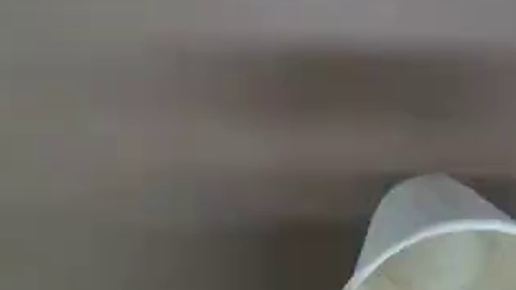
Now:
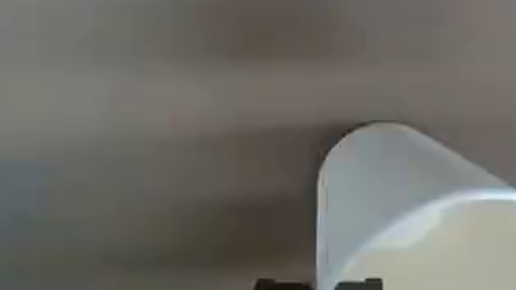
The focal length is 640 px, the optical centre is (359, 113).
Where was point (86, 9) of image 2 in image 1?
[509, 66]
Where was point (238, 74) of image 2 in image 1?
out of view
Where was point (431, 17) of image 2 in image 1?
out of view
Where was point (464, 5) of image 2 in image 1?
out of view
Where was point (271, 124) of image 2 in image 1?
out of view
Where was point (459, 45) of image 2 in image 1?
out of view
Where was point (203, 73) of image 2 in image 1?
out of view
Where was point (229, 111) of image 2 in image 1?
out of view
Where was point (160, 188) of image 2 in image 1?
out of view
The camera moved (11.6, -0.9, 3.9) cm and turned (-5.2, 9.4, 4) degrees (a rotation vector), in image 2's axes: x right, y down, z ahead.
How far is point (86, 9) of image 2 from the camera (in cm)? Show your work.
Same point in image 1: (509, 66)
Lens distortion: small
Corrected for the turn = (509, 66) rotated by (5.2, -9.4, -4) degrees = (397, 2)
Disparity in x = 397 - 86 = 311 px
Pixels from centre = 397 - 359 = 38 px
Depth = (focal length · move right - pixels from centre · move ahead) / disparity = (640 · 11.6 - 38 · 3.9) / 311 = (7424 - 148.2) / 311 = 7275.8 / 311 = 23.4 cm
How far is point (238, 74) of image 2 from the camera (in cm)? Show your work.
Same point in image 1: out of view, so can't triangulate
Depth ≈ 24.5 cm
